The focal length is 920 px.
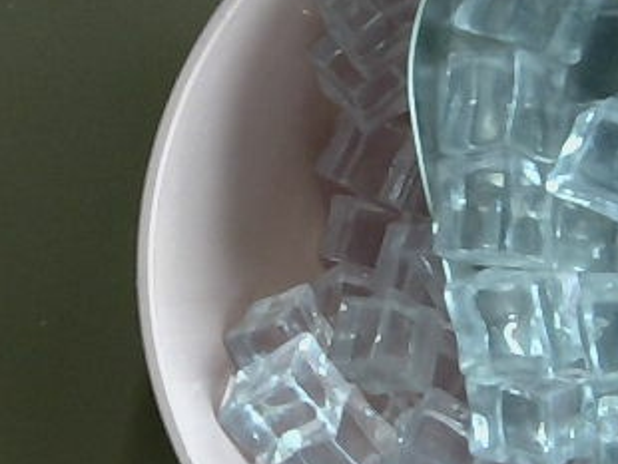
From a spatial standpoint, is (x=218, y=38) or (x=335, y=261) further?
(x=335, y=261)

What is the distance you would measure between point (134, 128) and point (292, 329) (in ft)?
0.329

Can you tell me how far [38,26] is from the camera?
0.984 ft

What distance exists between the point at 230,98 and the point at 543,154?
73 mm

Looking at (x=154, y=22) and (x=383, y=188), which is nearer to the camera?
(x=383, y=188)

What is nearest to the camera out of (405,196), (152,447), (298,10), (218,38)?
(218,38)

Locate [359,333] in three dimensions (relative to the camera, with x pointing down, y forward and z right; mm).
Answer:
(26, 241, 13)

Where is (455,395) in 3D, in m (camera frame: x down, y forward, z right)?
(0.042, 0.237, 0.037)

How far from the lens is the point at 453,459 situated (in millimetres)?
229

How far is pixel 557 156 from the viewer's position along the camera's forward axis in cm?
20.9

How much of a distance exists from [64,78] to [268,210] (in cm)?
9.1

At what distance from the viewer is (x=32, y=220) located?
0.977ft

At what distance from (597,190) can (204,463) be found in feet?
0.340

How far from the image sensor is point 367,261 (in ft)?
0.871

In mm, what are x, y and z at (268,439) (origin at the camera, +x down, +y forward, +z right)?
(51, 225, -10)

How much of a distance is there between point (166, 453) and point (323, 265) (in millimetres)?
80

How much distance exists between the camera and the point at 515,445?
0.210 m

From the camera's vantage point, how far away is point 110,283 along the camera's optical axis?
29.7 centimetres

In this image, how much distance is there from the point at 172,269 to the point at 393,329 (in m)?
0.064

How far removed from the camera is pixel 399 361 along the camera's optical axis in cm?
23.9

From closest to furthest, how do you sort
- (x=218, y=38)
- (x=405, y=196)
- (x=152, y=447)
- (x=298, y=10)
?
(x=218, y=38)
(x=298, y=10)
(x=405, y=196)
(x=152, y=447)

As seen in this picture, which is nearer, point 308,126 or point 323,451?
point 323,451

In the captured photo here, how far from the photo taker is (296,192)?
0.883 feet
